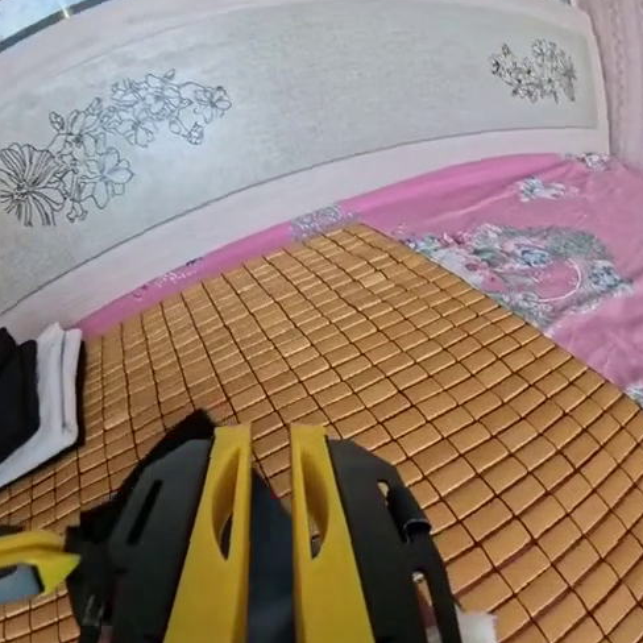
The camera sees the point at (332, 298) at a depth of 0.554 m.
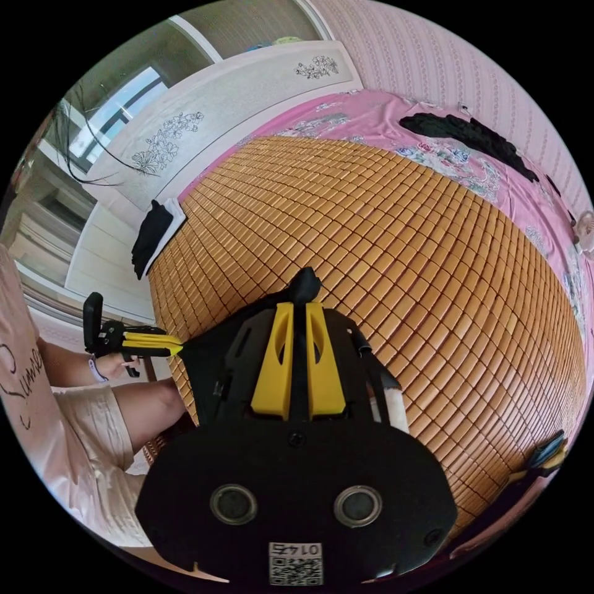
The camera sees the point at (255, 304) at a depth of 0.337 m.
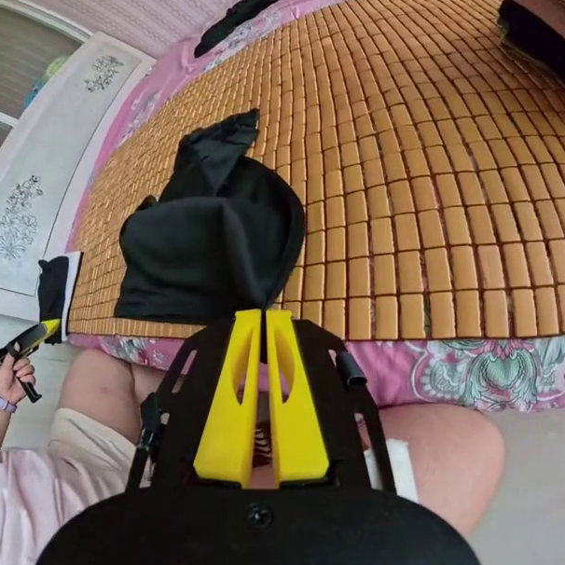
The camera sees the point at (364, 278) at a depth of 0.265 m.
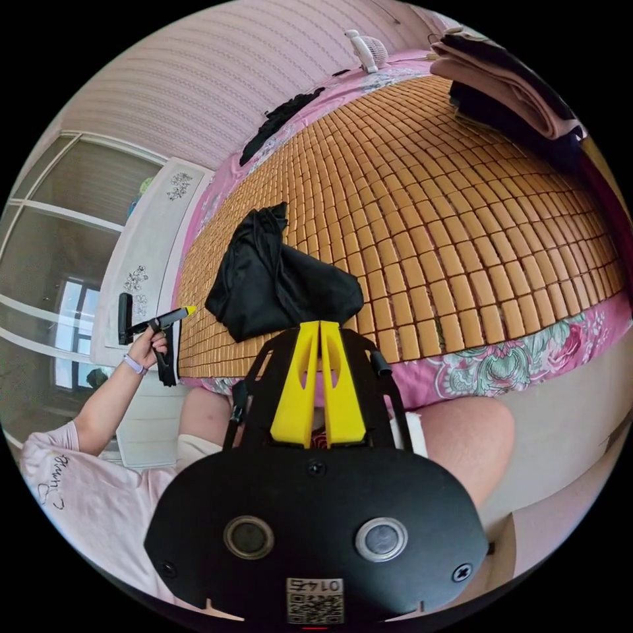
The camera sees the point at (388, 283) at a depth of 0.235 m.
